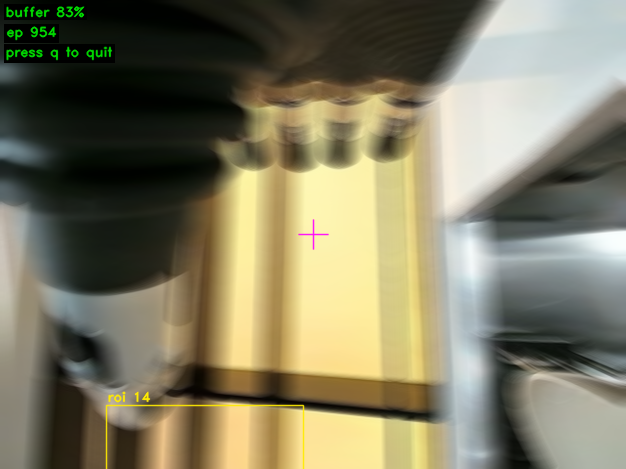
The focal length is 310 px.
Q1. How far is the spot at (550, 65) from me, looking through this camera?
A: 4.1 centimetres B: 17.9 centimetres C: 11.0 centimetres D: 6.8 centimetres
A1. B

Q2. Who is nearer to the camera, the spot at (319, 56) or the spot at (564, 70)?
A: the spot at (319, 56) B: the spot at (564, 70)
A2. A

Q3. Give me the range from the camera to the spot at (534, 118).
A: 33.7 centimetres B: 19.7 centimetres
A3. B

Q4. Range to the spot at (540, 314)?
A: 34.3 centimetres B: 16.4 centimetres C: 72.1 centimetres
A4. A

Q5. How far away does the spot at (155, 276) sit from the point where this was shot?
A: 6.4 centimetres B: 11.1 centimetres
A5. A

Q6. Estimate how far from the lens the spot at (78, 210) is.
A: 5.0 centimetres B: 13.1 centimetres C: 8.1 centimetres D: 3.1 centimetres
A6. A

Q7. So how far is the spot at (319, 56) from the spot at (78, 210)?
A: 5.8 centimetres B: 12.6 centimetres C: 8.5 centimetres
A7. A

